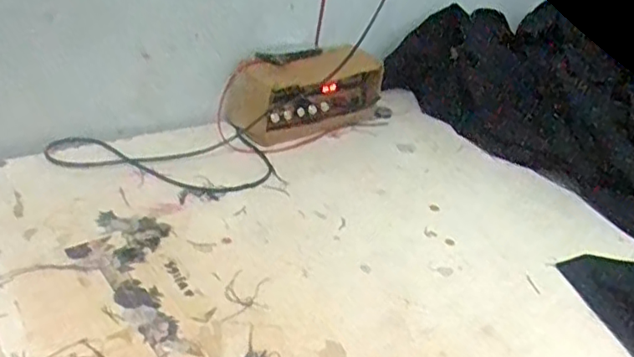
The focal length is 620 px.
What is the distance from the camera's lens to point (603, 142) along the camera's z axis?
692mm

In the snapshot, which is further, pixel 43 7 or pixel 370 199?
pixel 370 199

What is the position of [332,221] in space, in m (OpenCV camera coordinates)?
(0.015, 0.041, 0.592)

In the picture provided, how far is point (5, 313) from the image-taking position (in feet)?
1.476

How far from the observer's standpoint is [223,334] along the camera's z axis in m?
0.454

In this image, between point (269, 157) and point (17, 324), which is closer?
point (17, 324)

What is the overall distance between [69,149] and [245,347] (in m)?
0.306

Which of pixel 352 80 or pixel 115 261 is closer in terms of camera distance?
pixel 115 261

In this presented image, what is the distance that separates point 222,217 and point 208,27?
230 mm

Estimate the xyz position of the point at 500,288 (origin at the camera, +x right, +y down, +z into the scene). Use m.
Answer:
(0.158, 0.095, 0.533)

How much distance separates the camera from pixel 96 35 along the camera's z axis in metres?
0.564

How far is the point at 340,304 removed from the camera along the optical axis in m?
0.495

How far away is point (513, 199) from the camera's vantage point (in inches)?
26.14

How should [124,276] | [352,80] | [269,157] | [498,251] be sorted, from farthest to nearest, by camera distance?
[352,80] > [269,157] > [498,251] > [124,276]

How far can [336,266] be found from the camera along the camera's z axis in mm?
535

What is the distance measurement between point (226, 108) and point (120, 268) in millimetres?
251

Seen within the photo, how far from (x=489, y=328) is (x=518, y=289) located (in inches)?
2.43

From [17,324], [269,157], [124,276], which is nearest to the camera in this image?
[17,324]

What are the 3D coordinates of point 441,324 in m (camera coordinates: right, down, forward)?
(0.098, 0.115, 0.485)

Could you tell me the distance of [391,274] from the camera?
53.2cm

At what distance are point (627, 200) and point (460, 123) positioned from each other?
23.3 cm

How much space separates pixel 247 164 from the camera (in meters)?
0.648

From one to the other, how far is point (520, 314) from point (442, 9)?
0.475 meters
